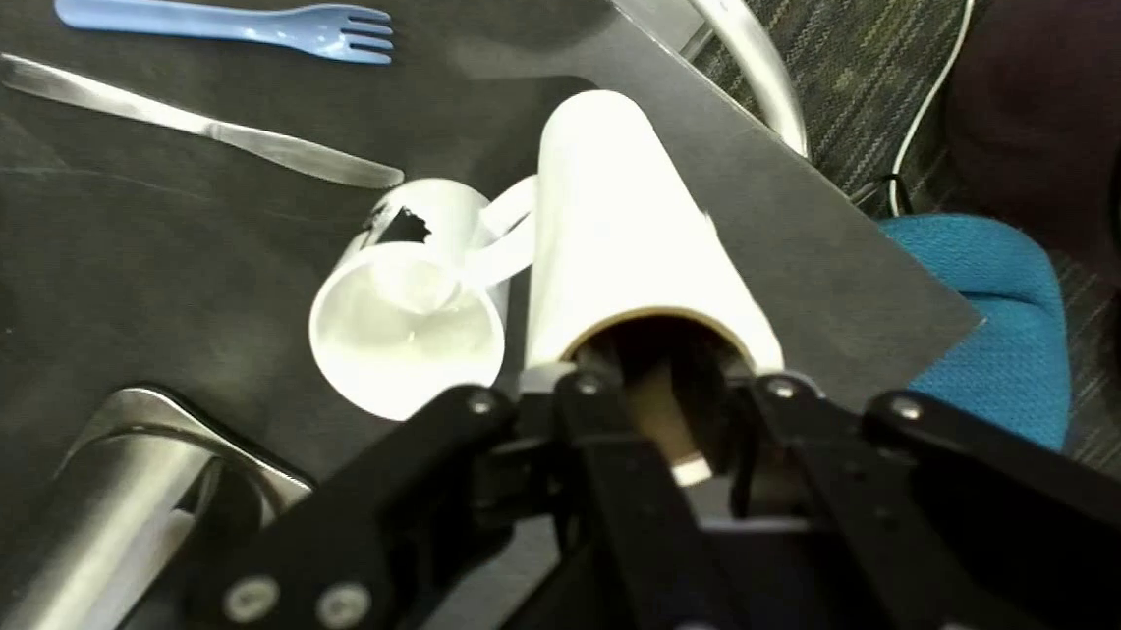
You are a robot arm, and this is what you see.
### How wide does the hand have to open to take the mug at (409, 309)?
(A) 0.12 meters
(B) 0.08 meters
B

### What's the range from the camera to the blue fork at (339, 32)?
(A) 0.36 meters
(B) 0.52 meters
A

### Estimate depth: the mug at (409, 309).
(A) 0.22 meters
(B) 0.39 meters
B

